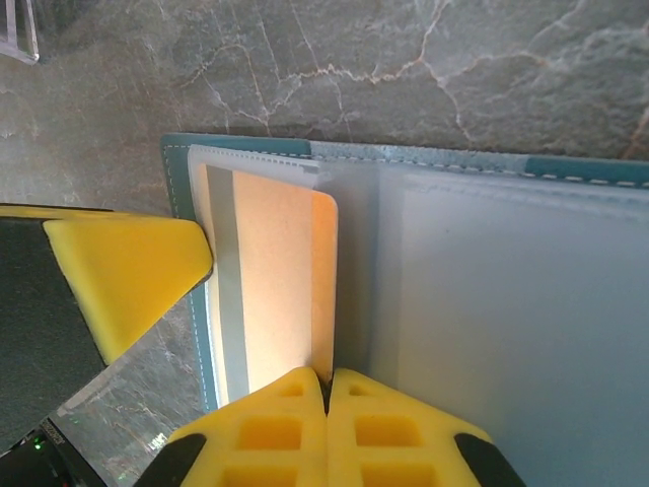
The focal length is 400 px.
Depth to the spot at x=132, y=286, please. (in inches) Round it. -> 4
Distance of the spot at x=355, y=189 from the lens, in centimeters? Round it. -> 8
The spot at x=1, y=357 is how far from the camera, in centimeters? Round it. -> 8
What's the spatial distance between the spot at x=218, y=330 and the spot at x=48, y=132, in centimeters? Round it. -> 12
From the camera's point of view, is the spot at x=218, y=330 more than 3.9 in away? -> yes
